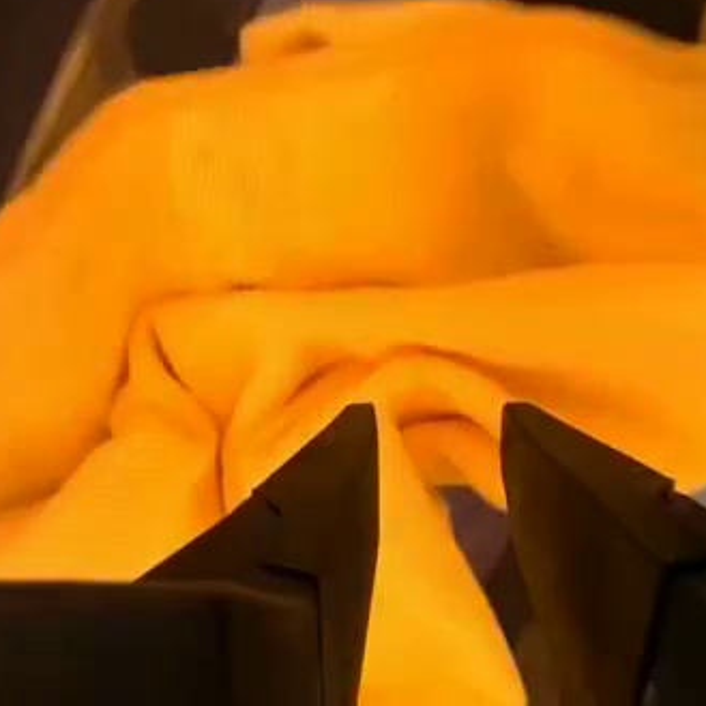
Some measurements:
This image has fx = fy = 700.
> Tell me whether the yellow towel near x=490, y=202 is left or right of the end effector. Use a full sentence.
Compared with the jaws, the yellow towel near x=490, y=202 is off to the right.
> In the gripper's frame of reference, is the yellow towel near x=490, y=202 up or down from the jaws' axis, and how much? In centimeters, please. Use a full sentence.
The up/down move of the end effector in its own frame that lines it up with the yellow towel near x=490, y=202 is 2.9 centimeters up.
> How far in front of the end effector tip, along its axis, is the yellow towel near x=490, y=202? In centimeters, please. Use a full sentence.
The along-axis distance from the fingertips to the yellow towel near x=490, y=202 works out to 5.7 centimeters.
